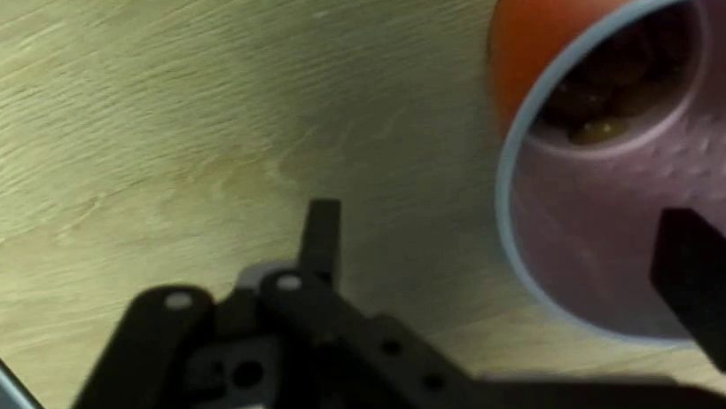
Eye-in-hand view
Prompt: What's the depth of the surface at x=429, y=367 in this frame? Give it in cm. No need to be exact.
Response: 9 cm.

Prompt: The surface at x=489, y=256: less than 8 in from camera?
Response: No.

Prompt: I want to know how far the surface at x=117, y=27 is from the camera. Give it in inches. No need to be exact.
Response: 10 in.

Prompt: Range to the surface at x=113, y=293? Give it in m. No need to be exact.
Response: 0.33 m.

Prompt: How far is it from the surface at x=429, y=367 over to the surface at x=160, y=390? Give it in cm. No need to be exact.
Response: 4 cm.

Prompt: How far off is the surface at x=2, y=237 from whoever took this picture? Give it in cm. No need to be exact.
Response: 31 cm.

